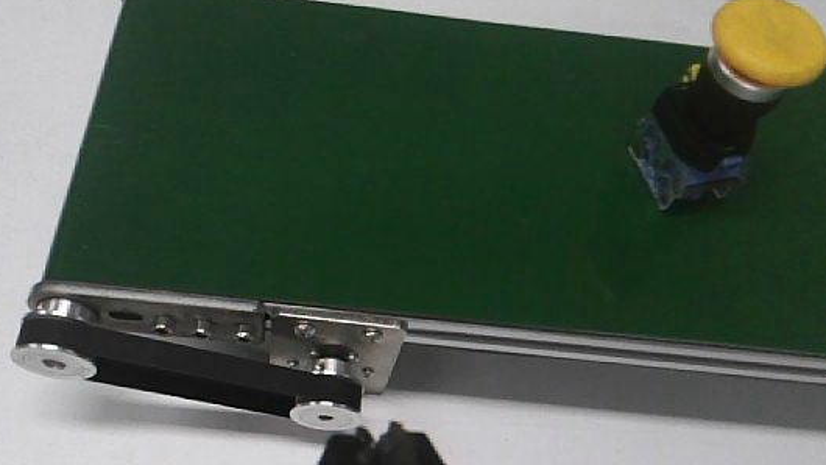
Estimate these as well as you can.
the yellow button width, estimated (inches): 1.5
